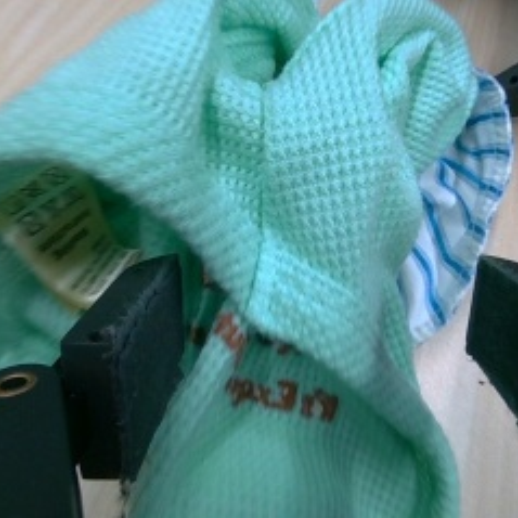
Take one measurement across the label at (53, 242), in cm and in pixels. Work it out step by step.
Actual size ≈ 2.2 cm
Edge pixels: (29, 266), (98, 200)
Size in the image = √((98 − 29)² + (266 − 200)²) = 95 px
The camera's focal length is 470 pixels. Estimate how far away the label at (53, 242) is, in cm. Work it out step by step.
Depth = focal length × actual size ÷ size in the image = 470 × 2.2 ÷ 95 = 10.9 cm
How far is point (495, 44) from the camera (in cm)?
22.0
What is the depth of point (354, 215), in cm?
9.7
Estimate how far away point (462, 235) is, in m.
0.15
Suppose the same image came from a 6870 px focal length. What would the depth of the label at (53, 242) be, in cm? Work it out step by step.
Depth = focal length × actual size ÷ size in the image = 6870 × 2.2 ÷ 95 = 159.1 cm
